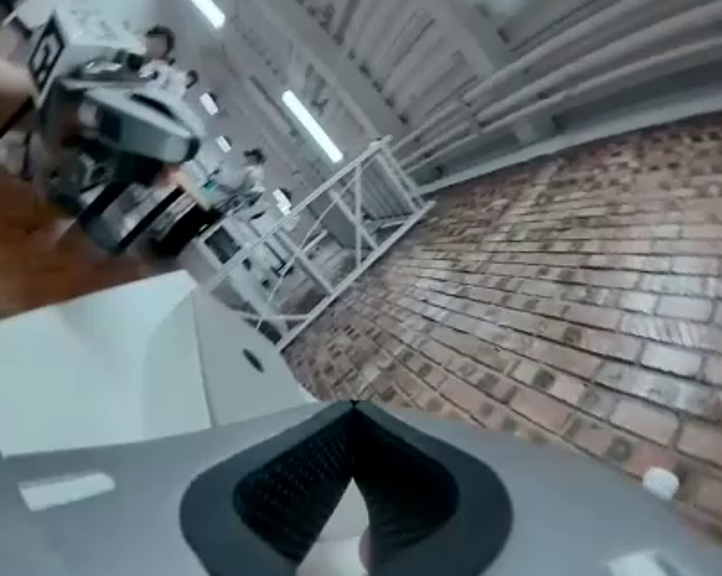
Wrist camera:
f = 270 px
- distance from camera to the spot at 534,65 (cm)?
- 119.1 cm.
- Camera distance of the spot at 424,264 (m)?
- 1.276 m.
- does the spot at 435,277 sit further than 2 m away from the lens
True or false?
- False.
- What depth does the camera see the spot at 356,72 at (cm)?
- 238.7 cm.
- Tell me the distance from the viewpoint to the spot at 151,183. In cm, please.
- 20.5 cm.
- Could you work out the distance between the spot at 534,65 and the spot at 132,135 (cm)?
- 204.4 cm.
